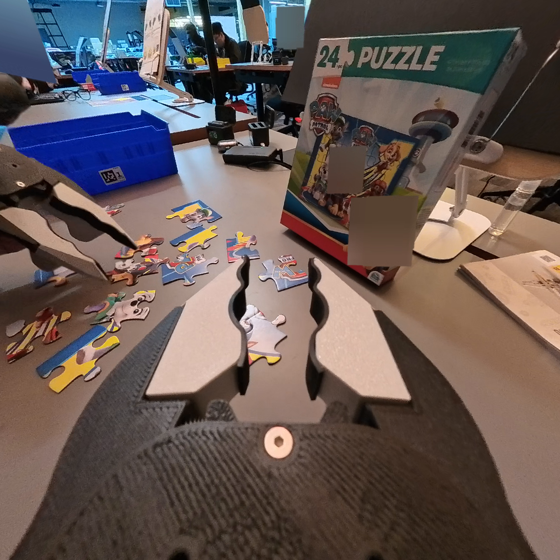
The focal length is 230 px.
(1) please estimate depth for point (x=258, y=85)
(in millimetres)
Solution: 2805 mm
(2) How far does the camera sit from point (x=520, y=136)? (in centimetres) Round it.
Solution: 20 cm
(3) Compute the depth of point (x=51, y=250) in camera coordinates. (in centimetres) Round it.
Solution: 23 cm
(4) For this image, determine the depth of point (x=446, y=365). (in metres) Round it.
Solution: 0.21 m
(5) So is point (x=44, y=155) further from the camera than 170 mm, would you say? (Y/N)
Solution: Y
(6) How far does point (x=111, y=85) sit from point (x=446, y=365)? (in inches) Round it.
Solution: 90 in
